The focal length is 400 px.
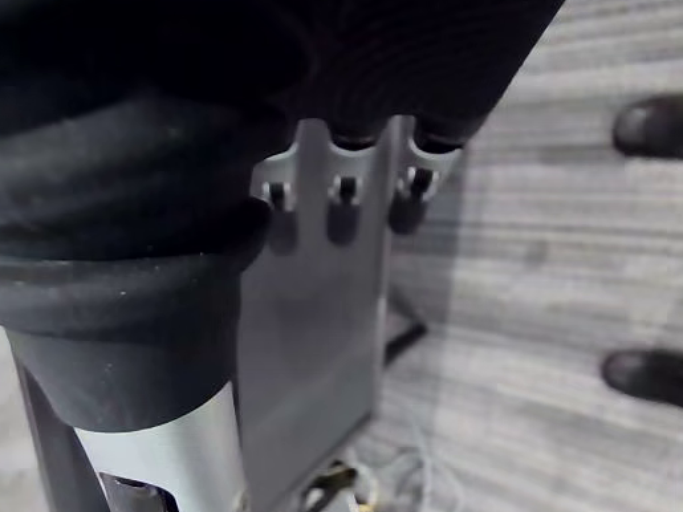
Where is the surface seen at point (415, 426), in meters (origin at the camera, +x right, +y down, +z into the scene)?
(0.139, 0.325, 0.745)

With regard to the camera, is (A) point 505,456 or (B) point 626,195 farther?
(A) point 505,456

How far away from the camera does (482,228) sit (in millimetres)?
629

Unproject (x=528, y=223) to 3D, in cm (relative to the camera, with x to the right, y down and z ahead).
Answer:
(26.5, -4.5, 59.6)

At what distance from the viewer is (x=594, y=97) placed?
53.4 centimetres

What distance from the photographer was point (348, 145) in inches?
5.57

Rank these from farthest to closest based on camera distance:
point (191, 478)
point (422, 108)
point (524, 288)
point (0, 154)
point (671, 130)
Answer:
point (524, 288)
point (671, 130)
point (422, 108)
point (191, 478)
point (0, 154)

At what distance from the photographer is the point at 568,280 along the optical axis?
1.902 feet

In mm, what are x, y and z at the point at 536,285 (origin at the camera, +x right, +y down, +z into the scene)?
(282, 45, 602)

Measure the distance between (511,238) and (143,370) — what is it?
24.44 inches

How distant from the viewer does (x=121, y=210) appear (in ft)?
0.157

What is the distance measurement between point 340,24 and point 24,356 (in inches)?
2.76

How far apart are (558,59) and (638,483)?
1.945 feet

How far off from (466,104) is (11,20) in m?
0.084

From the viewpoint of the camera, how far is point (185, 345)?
5.9cm

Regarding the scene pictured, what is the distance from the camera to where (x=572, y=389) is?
0.597 metres

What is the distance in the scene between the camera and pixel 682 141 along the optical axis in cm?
49.7

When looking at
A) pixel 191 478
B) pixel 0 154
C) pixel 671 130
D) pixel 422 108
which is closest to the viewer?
pixel 0 154

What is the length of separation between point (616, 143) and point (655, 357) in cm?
28.0

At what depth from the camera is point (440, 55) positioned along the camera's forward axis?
7.9 cm

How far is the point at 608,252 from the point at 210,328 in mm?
613

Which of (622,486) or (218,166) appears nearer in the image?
(218,166)
